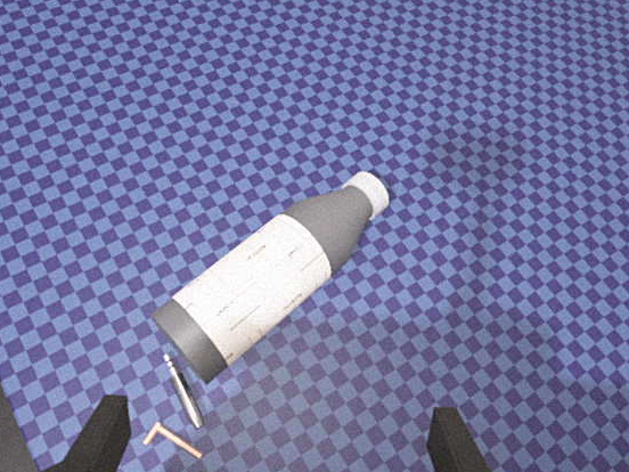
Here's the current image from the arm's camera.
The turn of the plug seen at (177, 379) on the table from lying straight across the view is 59°.
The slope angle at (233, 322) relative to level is 30°.
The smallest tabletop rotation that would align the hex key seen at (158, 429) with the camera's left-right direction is 30°.
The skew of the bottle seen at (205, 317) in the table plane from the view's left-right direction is 44°.
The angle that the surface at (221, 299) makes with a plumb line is 89°.
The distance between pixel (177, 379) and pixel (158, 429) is 2.9 cm.
